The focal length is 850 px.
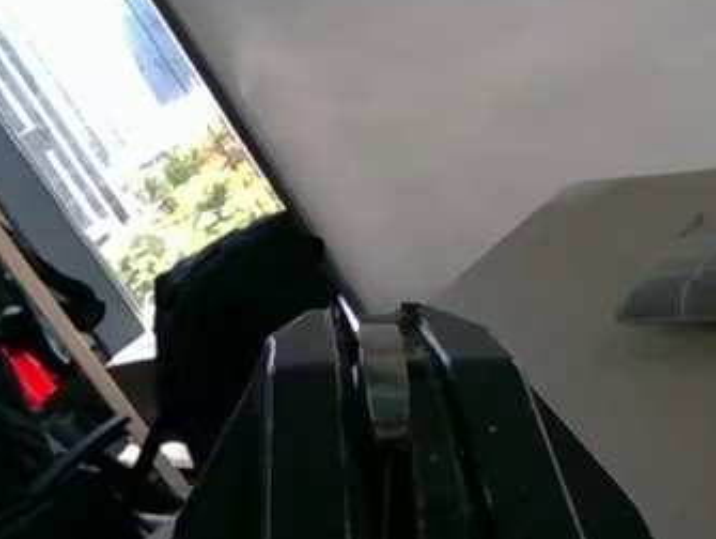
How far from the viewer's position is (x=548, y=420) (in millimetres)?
73

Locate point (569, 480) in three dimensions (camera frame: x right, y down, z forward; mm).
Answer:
(16, 16, 68)

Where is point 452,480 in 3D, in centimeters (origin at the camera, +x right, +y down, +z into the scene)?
(0.7, 1.7, 6.8)

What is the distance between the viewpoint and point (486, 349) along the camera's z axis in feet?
0.271

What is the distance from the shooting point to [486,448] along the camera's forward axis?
0.069 meters

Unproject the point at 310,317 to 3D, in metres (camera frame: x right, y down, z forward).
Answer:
(-0.005, 0.005, 0.091)

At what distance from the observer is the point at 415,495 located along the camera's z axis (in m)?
0.066

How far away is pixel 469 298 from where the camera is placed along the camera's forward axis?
77.2cm

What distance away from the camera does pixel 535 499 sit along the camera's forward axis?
65 mm

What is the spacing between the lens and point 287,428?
70 millimetres

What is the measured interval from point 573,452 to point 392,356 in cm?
2.1

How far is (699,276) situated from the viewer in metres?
0.508

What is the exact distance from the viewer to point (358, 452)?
72 mm
